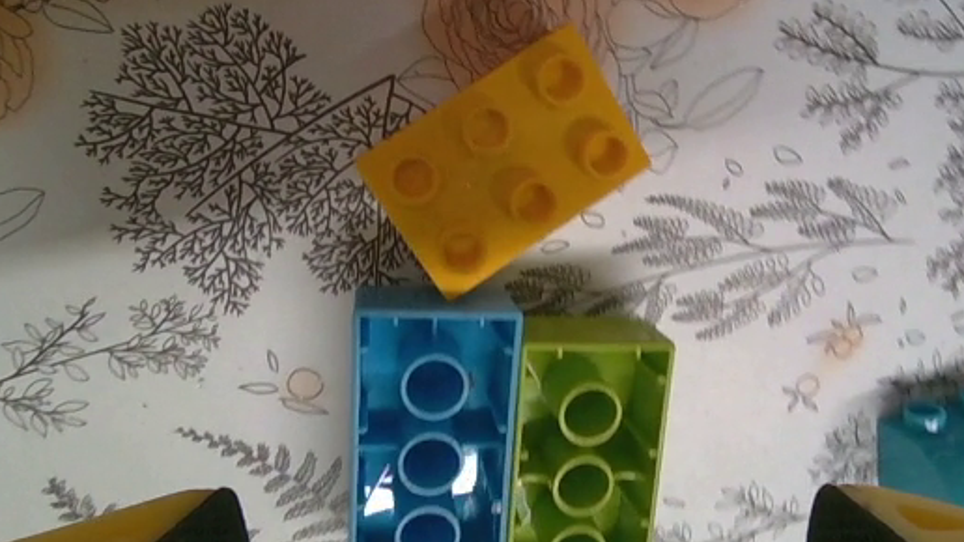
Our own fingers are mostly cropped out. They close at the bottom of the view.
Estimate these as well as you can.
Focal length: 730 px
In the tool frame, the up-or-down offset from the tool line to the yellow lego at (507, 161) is twenty-eight millimetres up.
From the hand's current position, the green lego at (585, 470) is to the right.
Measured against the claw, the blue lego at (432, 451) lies left.
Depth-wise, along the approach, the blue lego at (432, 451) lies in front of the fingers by forty-four millimetres.
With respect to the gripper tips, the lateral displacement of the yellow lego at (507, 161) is three millimetres left.
